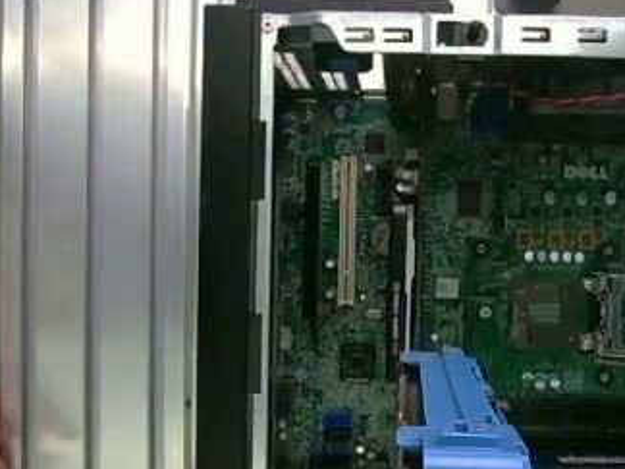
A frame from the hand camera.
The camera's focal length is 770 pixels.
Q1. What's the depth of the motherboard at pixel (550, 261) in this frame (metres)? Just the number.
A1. 0.438

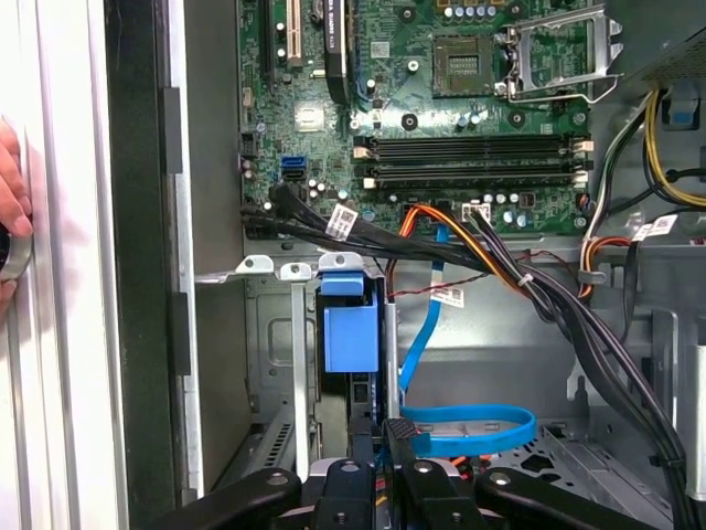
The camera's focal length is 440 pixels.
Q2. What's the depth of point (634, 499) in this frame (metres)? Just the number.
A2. 0.234

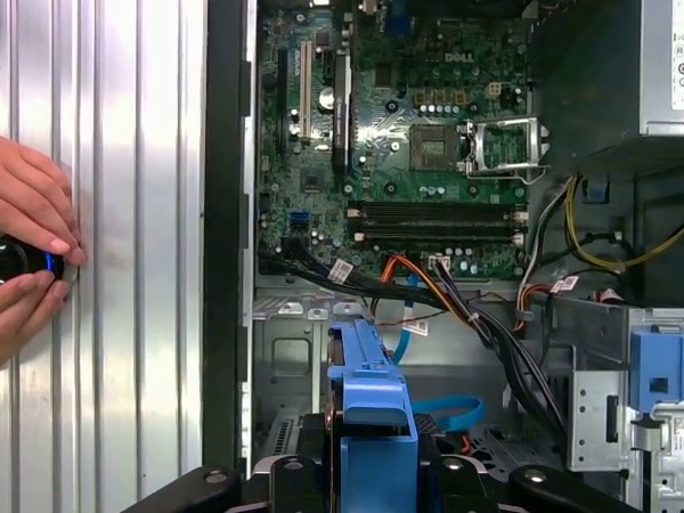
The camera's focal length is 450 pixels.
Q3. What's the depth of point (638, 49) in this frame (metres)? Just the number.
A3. 0.279

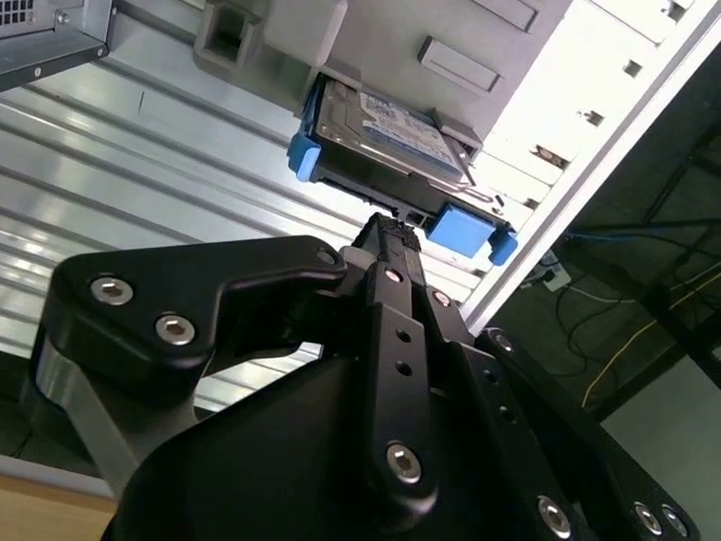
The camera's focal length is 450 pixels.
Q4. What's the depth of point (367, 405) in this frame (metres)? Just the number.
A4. 0.071

